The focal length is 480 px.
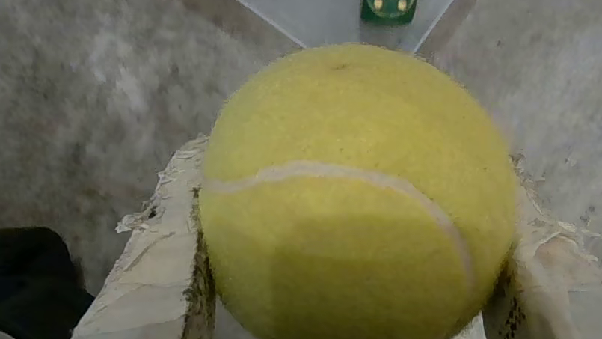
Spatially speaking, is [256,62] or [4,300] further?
[256,62]

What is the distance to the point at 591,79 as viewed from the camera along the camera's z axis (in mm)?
503

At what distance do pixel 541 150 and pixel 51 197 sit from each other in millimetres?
549

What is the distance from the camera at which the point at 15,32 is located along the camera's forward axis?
20.51 inches

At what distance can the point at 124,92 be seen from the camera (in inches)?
20.72

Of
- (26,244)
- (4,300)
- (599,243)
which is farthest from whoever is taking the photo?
(599,243)

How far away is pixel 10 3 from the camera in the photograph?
1.692 ft

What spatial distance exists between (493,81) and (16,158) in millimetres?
532

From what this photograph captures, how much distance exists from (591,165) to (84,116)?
55.6 centimetres

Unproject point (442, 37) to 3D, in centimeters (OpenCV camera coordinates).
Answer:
(14.7, -13.7, 50.2)

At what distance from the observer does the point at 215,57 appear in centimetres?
51.6

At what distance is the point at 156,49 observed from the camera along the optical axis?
1.696 feet

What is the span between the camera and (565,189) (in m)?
0.523

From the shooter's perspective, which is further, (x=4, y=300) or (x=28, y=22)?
(x=28, y=22)

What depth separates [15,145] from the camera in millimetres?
543

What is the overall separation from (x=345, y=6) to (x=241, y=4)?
10.8 cm

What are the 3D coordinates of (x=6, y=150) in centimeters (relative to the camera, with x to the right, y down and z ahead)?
(-33.4, -2.1, 54.4)

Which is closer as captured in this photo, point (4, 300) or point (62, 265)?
point (4, 300)

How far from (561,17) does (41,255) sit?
0.590 meters

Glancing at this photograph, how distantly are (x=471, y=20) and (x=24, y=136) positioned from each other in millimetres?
502

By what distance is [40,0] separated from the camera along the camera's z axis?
0.514 meters

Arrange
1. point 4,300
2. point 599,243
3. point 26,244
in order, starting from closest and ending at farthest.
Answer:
point 4,300 → point 26,244 → point 599,243

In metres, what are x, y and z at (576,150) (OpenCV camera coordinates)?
(0.297, -0.021, 0.516)
